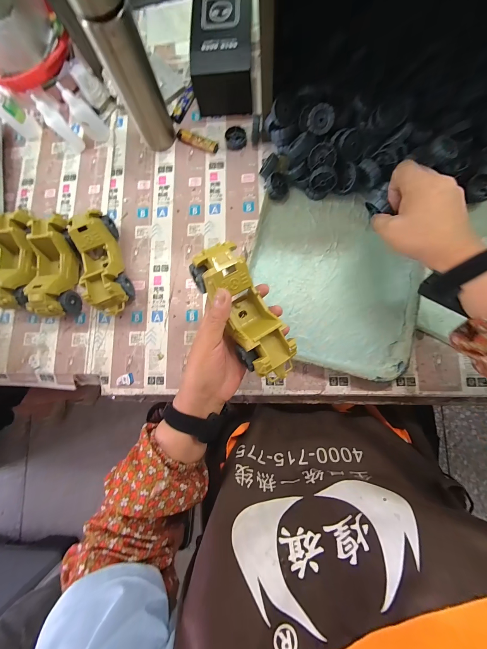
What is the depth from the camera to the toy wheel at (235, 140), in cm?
43.9
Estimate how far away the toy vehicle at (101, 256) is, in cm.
40.5
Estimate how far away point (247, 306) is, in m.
0.266
